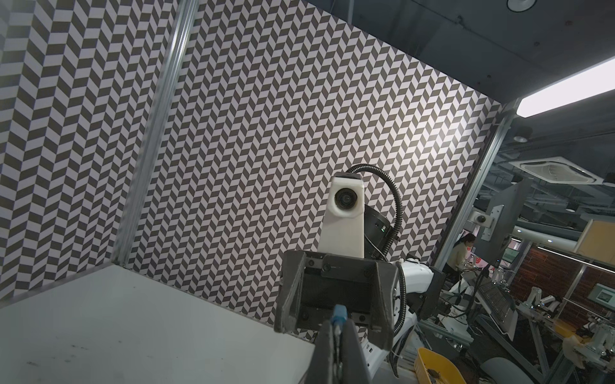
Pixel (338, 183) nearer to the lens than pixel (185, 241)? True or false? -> true
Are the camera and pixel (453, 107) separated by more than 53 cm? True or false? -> true
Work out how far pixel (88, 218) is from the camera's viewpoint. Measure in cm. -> 57.7 cm
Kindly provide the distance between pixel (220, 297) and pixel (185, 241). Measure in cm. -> 21.9 cm
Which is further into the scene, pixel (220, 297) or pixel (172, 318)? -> pixel (220, 297)
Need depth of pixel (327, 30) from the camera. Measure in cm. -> 65.6 cm
